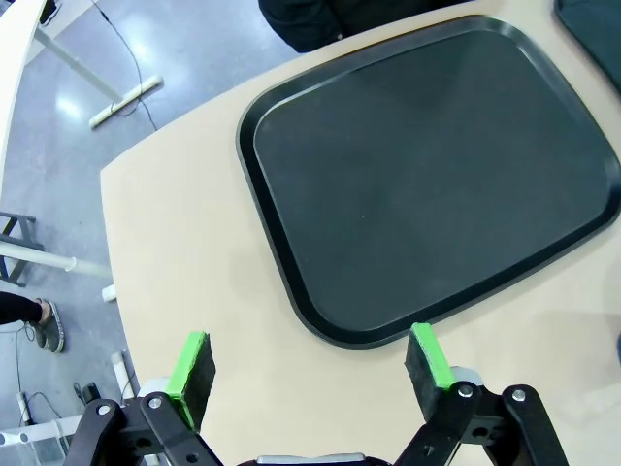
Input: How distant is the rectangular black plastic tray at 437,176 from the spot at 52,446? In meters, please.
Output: 2.168
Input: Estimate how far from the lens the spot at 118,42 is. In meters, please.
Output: 1.771
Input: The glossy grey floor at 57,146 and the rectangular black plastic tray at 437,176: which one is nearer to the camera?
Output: rectangular black plastic tray
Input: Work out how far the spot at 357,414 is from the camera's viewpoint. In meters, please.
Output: 0.264
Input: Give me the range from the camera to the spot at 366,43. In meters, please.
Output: 0.339
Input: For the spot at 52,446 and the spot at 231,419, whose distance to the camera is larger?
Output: spot at 52,446
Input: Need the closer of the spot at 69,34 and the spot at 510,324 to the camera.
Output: spot at 510,324
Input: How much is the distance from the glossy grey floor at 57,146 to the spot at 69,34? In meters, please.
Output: 1.239
